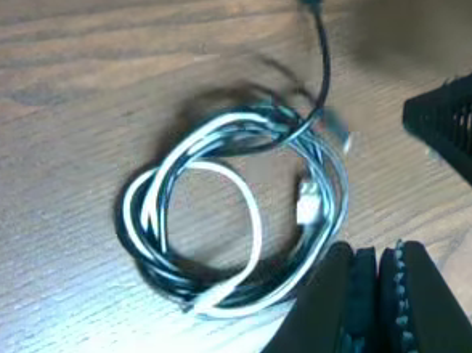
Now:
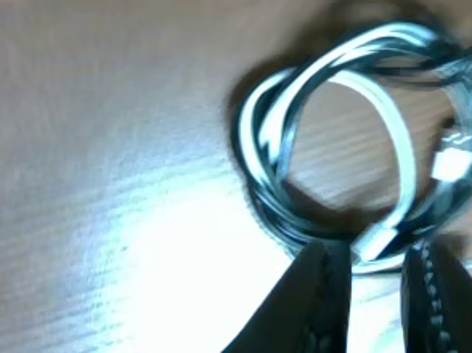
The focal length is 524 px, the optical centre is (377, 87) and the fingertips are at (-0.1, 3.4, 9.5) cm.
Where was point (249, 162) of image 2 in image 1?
[137, 244]
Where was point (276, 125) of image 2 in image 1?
[152, 211]
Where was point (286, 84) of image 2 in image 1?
[154, 175]
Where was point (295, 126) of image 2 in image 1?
[165, 208]
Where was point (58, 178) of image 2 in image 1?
out of view
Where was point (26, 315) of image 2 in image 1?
out of view
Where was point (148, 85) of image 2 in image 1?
[43, 195]
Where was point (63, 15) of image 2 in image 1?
out of view
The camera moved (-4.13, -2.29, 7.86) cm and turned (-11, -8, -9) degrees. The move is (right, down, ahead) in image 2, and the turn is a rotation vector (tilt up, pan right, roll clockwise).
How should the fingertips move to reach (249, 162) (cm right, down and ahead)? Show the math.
In image 1: (137, 244)
Lens distortion: small
With the camera's turn undone = (137, 244) rotated by (11, 8, 9) degrees = (214, 104)
Parallax in y = 104 - 162 = -58 px
Pixels from centre = 104 - 87 = 17 px
Depth = (focal length * move down - pixels from centre * move ahead) / parallax = (524 * (-2.29) - 17 * 7.86) / (-58) = (-1199.96 - 133.62) / (-58) = -1333.58 / (-58) = 23.0 cm
Right of the camera = (x - centre x) * depth / focal length = (249 - 377) * 23.0 / 524 = -5.6 cm
Down from the camera = (y - centre y) * depth / focal length = (162 - 87) * 23.0 / 524 = 3.3 cm
Offset = (right, down, depth) - fingertips = (-5.6, 3.3, 23.0) - (-0.1, 3.4, 9.5) = (-5.5, -0.1, 13.5) cm
Would closing now pinch that exact spot? no
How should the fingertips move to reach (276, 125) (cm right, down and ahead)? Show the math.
In image 1: (152, 211)
Lens distortion: small
With the camera's turn undone = (152, 211) rotated by (11, 8, 9) degrees = (230, 77)
Parallax in y = 77 - 125 = -48 px
Pixels from centre = 77 - 87 = -10 px
Depth = (focal length * move down - pixels from centre * move ahead) / parallax = (524 * (-2.29) - (-10) * 7.86) / (-48) = (-1199.96 - (-78.6)) / (-48) = -1121.36 / (-48) = 23.4 cm
Right of the camera = (x - centre x) * depth / focal length = (276 - 377) * 23.4 / 524 = -4.5 cm
Down from the camera = (y - centre y) * depth / focal length = (125 - 87) * 23.4 / 524 = 1.7 cm
Offset = (right, down, depth) - fingertips = (-4.5, 1.7, 23.4) - (-0.1, 3.4, 9.5) = (-4.4, -1.7, 13.9) cm
Would closing now pinch that exact spot? no
